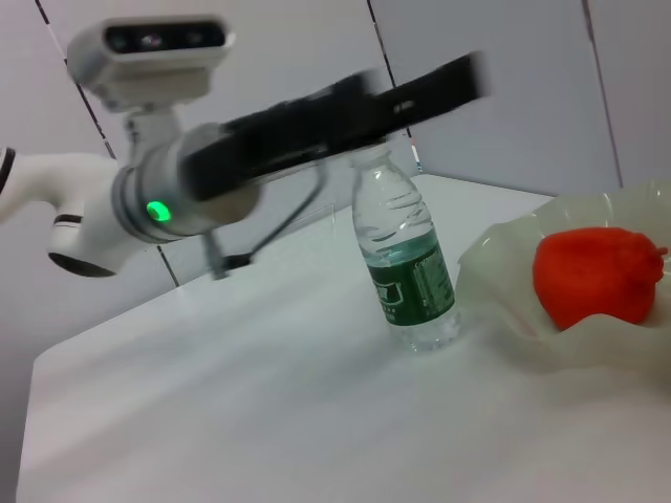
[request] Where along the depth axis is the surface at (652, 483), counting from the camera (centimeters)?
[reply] The camera is 32.5 cm from the surface at (652, 483).
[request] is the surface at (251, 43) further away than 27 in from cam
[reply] Yes.
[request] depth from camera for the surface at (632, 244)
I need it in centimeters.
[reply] Maybe 42.6 cm.
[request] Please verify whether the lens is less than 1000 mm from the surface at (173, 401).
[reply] Yes.
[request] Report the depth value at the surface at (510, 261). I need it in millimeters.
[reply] 525 mm from the camera.
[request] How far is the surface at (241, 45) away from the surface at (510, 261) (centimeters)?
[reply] roughly 50.8 cm
